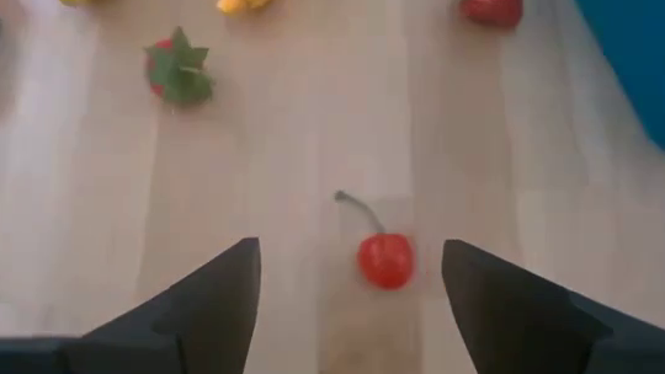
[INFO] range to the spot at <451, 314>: 19.2 centimetres
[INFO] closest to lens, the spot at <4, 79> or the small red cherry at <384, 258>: the small red cherry at <384, 258>
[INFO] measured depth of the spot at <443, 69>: 22.8 centimetres
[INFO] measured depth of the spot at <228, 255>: 8.9 centimetres
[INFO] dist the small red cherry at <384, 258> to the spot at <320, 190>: 5.2 centimetres
